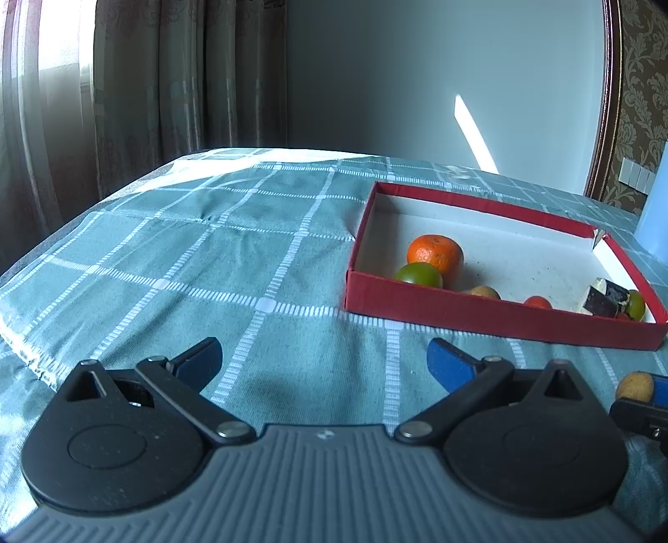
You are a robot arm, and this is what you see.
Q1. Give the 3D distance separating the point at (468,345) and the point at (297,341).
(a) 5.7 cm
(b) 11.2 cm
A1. b

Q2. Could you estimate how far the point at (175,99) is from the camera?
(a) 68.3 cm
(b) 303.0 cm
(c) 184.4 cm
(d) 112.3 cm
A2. a

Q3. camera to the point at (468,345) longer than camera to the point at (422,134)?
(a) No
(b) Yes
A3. a

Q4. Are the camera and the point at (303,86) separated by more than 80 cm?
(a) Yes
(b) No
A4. a

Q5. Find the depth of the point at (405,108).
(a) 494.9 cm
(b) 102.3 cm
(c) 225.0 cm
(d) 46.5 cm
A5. b

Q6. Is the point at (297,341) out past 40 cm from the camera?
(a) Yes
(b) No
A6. b

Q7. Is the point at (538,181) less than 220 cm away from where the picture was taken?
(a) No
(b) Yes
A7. b

